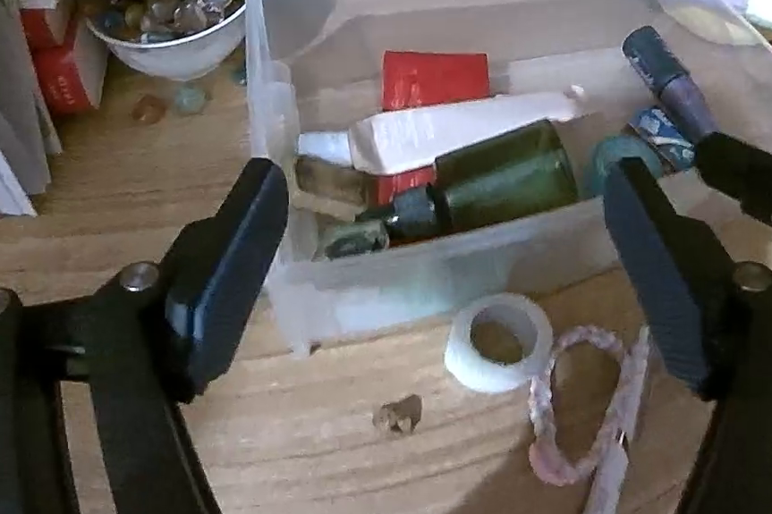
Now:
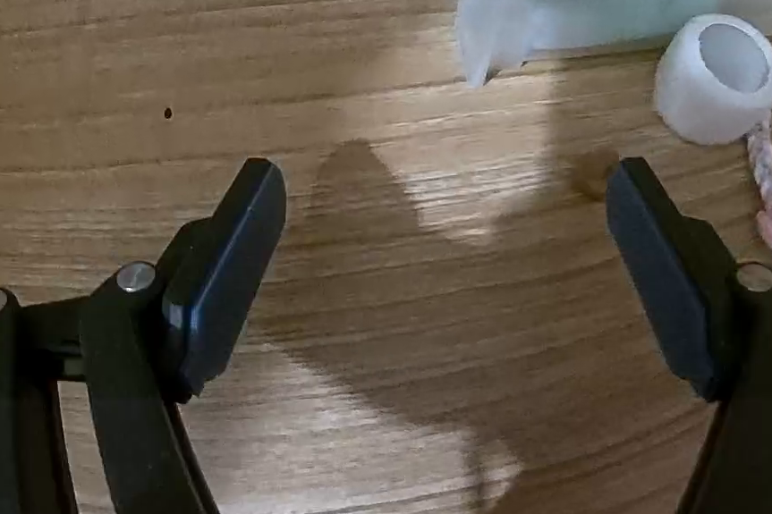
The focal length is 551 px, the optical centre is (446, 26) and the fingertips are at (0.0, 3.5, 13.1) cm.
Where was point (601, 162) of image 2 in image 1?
[406, 407]
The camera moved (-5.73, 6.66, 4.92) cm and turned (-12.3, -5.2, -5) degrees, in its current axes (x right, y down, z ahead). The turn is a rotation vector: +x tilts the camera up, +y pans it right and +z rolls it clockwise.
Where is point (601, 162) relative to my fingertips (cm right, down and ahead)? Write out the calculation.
Same point in image 1: (406, 407)
Lens distortion: too large to triangulate
Estimated depth ≈ 15.3 cm
Right of the camera ≈ 4.5 cm
Down from the camera ≈ 4.0 cm
From the fingertips = (right, down, depth) - fingertips = (4.5, 4.0, 15.3) - (0.0, 3.5, 13.1) = (4.5, 0.5, 2.2) cm
Is that point where the fingertips would close? no
